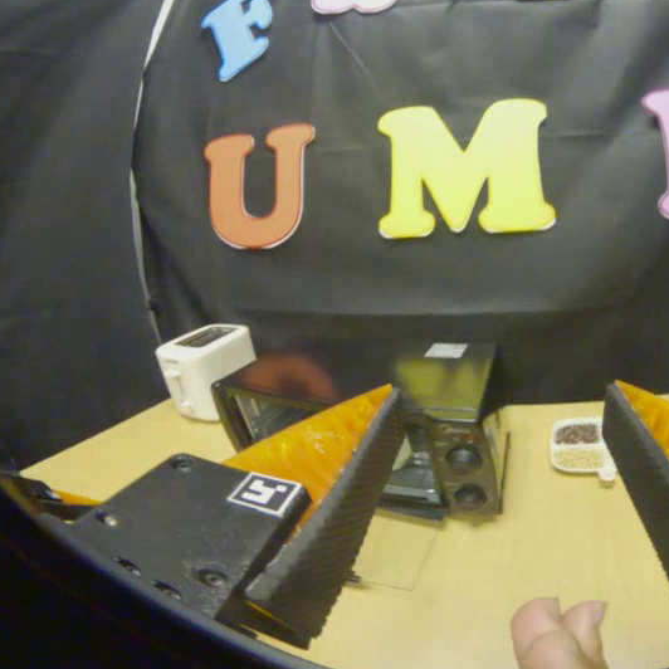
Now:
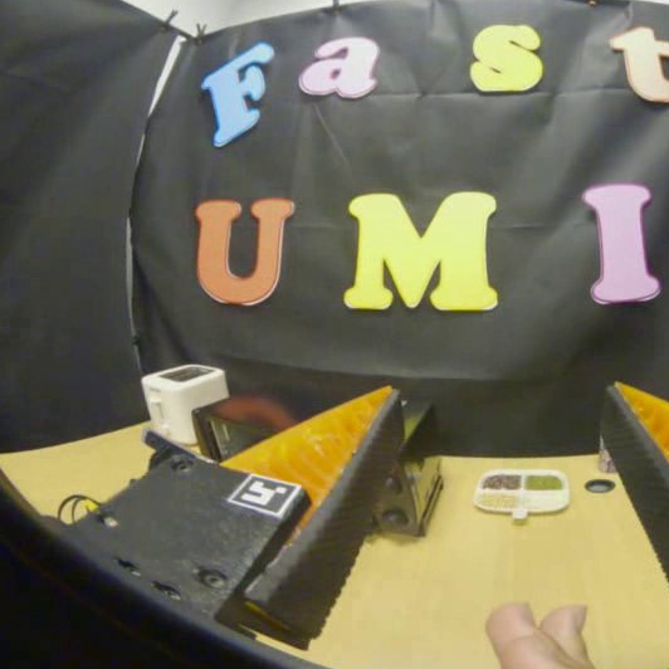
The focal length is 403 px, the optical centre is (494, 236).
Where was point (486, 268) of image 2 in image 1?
[540, 182]
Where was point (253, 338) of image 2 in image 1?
[278, 285]
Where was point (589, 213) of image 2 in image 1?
[650, 119]
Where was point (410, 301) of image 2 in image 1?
[455, 224]
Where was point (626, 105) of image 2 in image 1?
out of view
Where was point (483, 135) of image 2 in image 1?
[525, 41]
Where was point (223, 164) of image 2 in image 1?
[230, 97]
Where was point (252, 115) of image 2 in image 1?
[260, 43]
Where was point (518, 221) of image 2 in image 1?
[573, 129]
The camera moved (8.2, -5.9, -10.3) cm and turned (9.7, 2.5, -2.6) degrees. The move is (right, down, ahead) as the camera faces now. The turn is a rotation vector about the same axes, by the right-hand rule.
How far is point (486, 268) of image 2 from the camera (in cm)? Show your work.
In image 1: (540, 182)
Lens distortion: too large to triangulate
Depth ≈ 91.0 cm
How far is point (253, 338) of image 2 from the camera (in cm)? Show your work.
In image 1: (278, 285)
Lens distortion: too large to triangulate
Depth ≈ 85.7 cm
